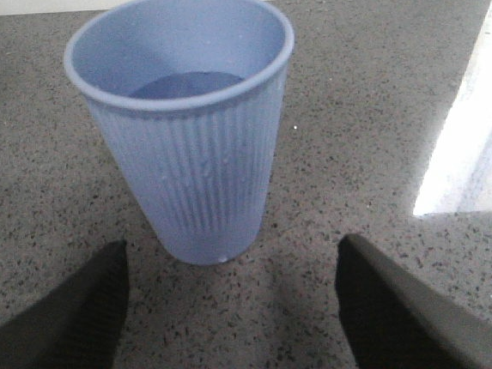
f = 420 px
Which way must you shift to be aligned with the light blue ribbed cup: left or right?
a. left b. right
a
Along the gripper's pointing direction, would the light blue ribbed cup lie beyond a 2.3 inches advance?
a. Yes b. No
b
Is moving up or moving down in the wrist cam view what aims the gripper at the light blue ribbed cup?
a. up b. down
a
